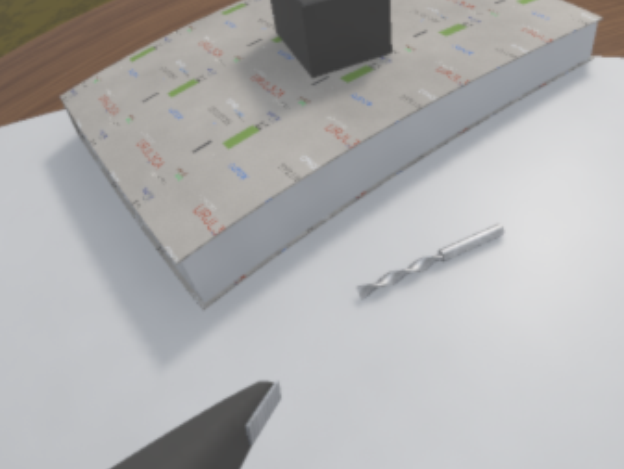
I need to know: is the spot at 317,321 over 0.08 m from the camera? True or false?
True.
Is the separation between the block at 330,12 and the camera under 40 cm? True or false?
True.
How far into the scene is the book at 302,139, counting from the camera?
Roughly 21.4 cm.
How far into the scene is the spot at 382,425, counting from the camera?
Somewhere near 16.0 cm.
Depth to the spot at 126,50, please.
I'd estimate 37.5 cm.
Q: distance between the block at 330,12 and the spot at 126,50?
21.0 cm or so.
